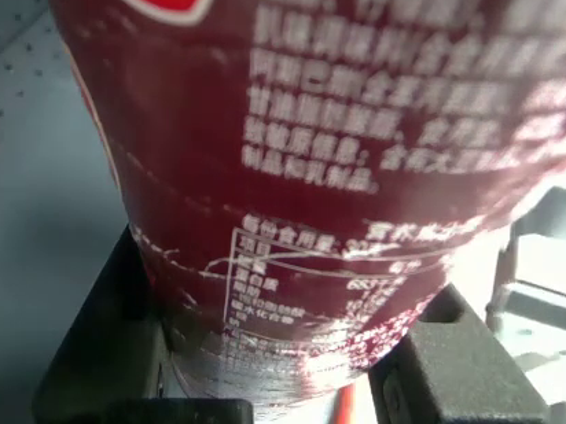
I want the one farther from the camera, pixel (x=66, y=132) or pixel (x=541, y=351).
The farther one is pixel (x=541, y=351).
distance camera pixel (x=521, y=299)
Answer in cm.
Roughly 44.9 cm from the viewpoint.
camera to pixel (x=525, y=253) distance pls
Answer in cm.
The depth is 45.7 cm.
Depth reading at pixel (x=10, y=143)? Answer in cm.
30.7 cm, roughly.
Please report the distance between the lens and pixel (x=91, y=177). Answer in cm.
Close to 31.2 cm.
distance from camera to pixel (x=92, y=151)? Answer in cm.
Maybe 32.5 cm.
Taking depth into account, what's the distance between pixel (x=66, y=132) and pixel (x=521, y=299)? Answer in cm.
About 42.5 cm, straight-line.
